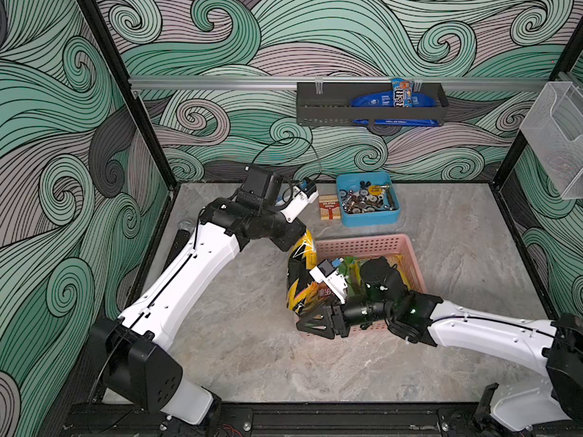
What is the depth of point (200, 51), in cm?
93.1
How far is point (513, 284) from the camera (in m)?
0.980
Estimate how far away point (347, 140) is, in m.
1.145
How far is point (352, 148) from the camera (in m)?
1.180
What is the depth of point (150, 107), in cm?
105.5
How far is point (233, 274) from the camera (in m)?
1.000
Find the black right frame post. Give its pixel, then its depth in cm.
(511, 150), 115.6 cm
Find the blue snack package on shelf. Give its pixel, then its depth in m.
(401, 95), 0.915 m
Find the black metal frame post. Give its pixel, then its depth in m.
(132, 105), 1.003 m
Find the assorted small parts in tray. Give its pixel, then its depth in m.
(368, 198), 1.173 m
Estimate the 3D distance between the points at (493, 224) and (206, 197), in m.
0.970
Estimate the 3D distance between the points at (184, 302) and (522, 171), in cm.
111.6
